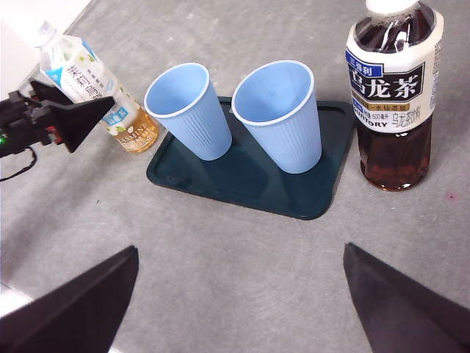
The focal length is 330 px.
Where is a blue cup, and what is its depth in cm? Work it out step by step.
Position in the image: (181, 99)
Edge pixels: (169, 69), (202, 159)
Span in pixels = √((202 - 169)² + (159 - 69)²) = 96 px
Actual span ≈ 11.9 cm
Depth = focal length · actual span / span in pixels = 330 · 11.9 / 96 = 40.9 cm
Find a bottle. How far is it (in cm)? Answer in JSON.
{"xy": [392, 45], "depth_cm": 20.9}
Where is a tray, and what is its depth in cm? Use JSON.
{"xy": [244, 178], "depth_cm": 41.3}
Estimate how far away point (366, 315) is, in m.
0.10
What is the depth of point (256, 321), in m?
0.32
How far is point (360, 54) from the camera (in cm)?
22.0
